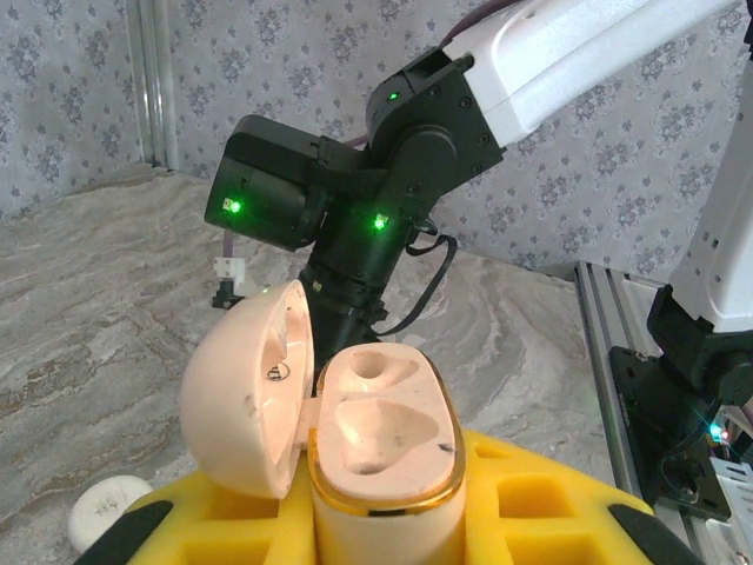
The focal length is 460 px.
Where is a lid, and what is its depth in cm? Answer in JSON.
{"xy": [250, 373], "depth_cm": 6.4}
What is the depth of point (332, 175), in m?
0.26
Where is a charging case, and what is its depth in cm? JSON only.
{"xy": [380, 434], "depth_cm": 7.1}
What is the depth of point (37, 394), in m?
0.36
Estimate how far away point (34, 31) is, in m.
0.55
